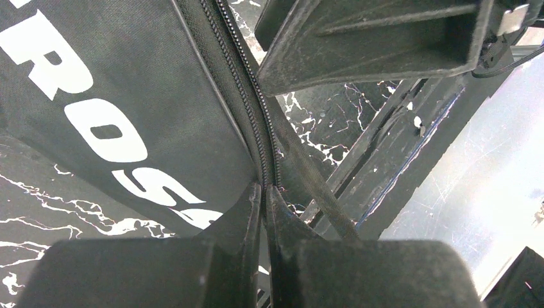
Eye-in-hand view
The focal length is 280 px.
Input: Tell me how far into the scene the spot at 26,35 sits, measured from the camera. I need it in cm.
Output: 14.5 centimetres
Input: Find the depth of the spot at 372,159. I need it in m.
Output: 0.379 metres
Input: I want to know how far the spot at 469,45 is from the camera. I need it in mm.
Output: 92 millimetres
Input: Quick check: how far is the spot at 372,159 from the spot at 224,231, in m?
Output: 0.335 metres
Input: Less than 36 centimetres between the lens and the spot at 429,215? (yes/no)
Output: No
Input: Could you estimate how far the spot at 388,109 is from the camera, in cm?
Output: 36.1 centimetres
